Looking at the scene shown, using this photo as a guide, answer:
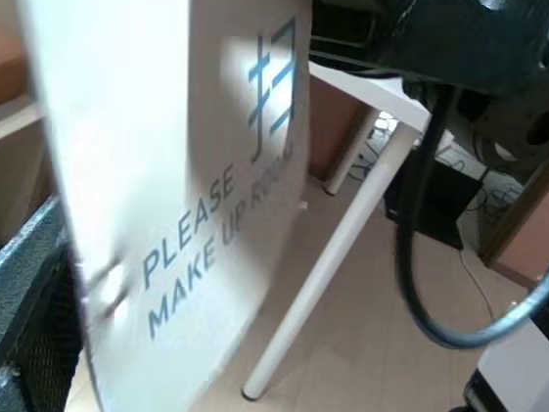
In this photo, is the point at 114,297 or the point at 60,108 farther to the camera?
the point at 114,297

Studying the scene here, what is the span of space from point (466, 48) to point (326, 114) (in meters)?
1.992

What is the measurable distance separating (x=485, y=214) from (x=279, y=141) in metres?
2.599

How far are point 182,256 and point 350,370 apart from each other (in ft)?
5.011

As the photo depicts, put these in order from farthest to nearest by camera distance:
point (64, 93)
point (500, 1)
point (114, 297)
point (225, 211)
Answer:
point (500, 1)
point (225, 211)
point (114, 297)
point (64, 93)

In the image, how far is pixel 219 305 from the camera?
0.421 ft

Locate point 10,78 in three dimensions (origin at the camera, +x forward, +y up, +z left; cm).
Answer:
(101.9, 19.9, 41.4)

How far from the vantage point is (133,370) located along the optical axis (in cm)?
10.2

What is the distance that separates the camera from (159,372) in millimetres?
111

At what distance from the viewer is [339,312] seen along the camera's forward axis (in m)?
1.731

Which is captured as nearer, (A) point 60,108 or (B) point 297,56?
(A) point 60,108

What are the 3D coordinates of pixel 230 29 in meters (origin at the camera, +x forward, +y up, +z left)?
(0.101, 0.028, 0.007)

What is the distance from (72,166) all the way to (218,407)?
1.280 m

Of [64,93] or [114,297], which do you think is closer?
[64,93]

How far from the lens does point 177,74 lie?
0.293 ft

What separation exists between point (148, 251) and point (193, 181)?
1.4 cm

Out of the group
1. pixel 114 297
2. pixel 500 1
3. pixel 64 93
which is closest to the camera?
pixel 64 93

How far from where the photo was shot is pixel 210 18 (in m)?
0.094

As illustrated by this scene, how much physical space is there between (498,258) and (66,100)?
2.474 metres

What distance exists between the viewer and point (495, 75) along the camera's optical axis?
0.147 meters

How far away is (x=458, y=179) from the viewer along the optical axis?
8.198 feet

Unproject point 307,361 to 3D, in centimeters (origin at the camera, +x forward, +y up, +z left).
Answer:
(151.5, -37.1, -7.9)

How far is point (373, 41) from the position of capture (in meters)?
0.149
